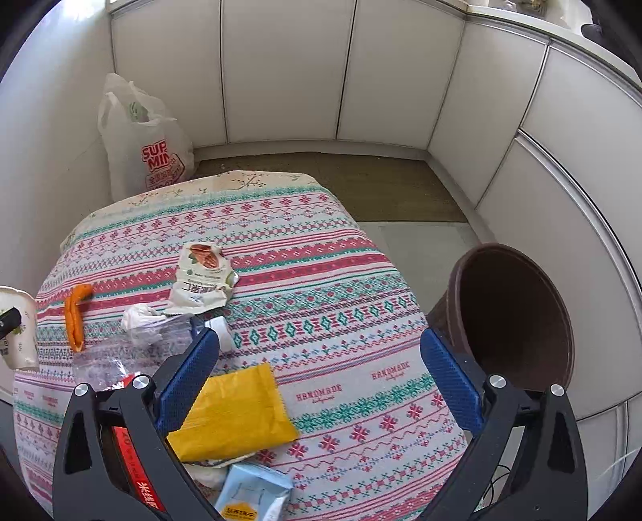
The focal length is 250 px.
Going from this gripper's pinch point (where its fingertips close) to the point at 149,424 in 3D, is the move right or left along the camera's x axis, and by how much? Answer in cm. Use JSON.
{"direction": "left", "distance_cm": 4.8}

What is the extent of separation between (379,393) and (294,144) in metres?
0.871

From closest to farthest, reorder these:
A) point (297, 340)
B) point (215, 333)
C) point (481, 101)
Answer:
point (215, 333) → point (297, 340) → point (481, 101)

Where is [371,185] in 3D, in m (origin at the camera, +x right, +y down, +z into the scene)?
(0.174, -0.263, 0.821)

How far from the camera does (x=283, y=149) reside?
0.861 meters

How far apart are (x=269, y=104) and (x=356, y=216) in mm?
477

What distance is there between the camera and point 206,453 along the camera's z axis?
0.116 m

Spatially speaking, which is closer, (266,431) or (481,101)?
(266,431)

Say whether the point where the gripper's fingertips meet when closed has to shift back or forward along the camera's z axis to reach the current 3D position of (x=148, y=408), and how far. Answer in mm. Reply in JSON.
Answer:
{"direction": "back", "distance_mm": 78}

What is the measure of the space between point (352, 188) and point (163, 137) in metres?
0.627

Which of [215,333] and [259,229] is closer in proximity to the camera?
[215,333]

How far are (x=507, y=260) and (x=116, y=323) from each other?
1.787 ft

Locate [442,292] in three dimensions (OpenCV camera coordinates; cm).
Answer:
(31.9, 8.2, 59.2)

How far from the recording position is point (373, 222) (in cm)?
71.4

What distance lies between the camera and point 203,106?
2.087ft

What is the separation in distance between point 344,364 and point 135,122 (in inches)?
30.53

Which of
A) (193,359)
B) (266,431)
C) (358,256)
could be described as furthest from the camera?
(358,256)

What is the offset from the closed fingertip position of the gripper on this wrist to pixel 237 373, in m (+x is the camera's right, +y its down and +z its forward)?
(-0.070, 0.056, 0.053)

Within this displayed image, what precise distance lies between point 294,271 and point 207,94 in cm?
72.7

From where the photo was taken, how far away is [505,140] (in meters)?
0.494

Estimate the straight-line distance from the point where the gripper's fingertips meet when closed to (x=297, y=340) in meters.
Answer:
0.106

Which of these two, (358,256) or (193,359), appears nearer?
(193,359)

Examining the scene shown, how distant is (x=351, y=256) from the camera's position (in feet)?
0.976

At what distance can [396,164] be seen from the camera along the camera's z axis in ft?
3.065

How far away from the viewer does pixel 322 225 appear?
326 mm

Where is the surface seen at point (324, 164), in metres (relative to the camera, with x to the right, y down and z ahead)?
(0.012, -0.358, 0.868)

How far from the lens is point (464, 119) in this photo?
2.097 feet
